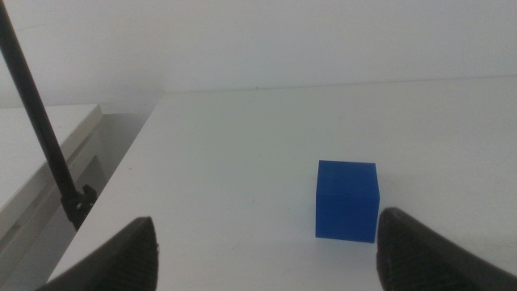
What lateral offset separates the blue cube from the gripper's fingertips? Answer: 7 centimeters right
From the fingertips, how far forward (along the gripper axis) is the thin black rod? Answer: approximately 30 centimeters
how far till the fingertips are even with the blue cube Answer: approximately 17 centimeters
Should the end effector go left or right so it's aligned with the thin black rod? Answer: left
